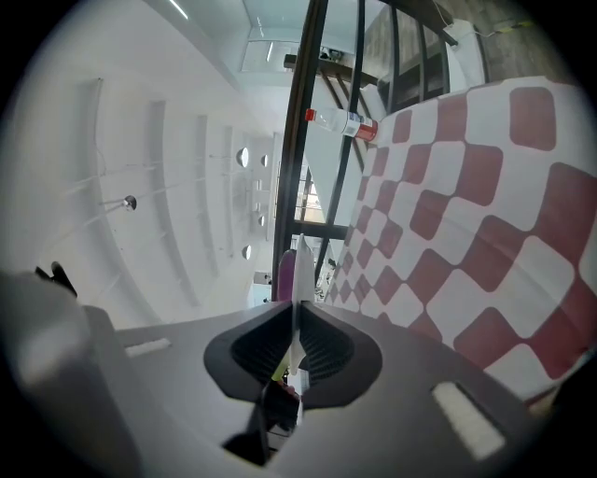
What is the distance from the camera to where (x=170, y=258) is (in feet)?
9.181

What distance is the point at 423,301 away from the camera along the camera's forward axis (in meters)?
0.194

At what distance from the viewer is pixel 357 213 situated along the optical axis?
0.492m

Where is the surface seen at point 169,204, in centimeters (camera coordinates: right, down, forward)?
(-307.8, -73.3, 262.6)

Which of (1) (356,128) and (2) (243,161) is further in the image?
(2) (243,161)

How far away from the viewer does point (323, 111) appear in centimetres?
30.3

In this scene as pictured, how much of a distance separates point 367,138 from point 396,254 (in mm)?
324

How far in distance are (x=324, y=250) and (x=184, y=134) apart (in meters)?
4.326

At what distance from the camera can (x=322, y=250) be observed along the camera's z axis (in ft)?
2.341

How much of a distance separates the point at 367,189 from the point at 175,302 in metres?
4.702

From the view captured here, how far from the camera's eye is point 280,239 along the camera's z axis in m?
0.658

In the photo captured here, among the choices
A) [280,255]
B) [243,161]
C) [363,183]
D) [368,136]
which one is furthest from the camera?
[243,161]

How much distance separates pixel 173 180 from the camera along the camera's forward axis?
262.4cm

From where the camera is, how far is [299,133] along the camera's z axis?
0.463 meters

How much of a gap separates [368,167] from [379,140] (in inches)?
3.81

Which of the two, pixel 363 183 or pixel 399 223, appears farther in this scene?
pixel 363 183

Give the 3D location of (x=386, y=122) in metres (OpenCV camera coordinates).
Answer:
(0.253, -0.327, 0.306)
